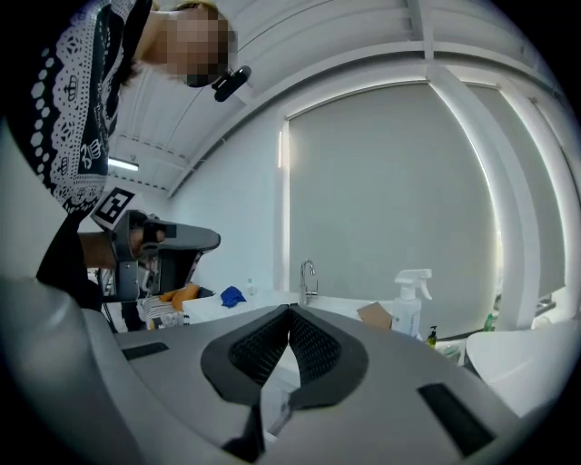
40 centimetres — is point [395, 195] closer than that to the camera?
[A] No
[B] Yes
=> [A]
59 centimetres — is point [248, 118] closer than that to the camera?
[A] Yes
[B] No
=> [B]
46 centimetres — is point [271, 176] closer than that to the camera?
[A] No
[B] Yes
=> [A]
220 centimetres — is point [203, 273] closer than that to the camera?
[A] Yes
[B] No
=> [A]
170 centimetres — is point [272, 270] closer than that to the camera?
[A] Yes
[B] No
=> [A]
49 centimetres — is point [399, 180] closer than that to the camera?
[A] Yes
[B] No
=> [B]
